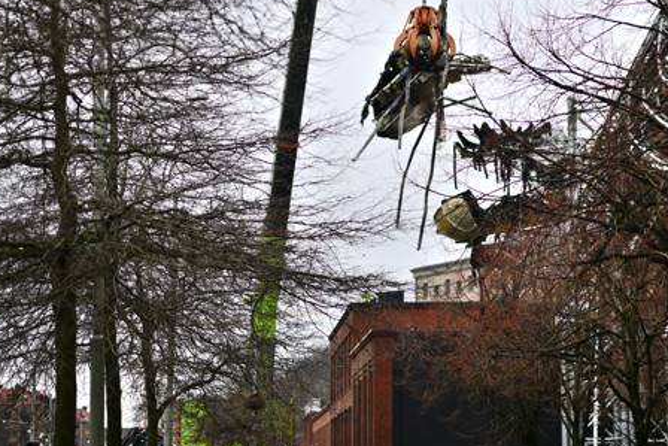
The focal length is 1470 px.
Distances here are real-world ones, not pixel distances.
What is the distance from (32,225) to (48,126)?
177 cm

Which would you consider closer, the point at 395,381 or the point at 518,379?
the point at 518,379

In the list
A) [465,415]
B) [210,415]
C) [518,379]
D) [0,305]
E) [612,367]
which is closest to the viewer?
[0,305]

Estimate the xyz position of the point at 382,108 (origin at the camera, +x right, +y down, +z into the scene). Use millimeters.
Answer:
(743, -1761, 22546)

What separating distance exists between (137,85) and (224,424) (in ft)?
148

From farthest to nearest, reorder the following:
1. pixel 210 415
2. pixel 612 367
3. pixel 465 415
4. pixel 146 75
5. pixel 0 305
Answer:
pixel 465 415
pixel 210 415
pixel 612 367
pixel 0 305
pixel 146 75

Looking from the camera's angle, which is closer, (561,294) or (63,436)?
(63,436)

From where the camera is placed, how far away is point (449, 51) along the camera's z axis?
2116cm

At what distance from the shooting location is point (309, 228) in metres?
17.2

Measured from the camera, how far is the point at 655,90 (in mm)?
16803

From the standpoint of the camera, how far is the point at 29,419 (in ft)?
128

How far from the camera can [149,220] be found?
15947 mm

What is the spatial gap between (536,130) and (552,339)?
7.03m

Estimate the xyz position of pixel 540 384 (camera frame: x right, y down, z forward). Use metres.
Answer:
(4.71, 3.67, 33.42)

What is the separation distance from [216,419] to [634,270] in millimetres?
31685

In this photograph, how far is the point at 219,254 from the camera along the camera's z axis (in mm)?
15918

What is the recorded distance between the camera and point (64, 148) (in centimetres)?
1556

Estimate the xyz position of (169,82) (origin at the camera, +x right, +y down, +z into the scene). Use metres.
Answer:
(-1.64, -1.39, 14.66)

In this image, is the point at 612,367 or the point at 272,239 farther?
the point at 612,367

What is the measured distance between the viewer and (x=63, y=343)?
19.5 metres

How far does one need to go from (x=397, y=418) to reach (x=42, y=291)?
4997 centimetres

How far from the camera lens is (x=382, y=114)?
2223 cm

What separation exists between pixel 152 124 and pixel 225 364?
36.5 feet
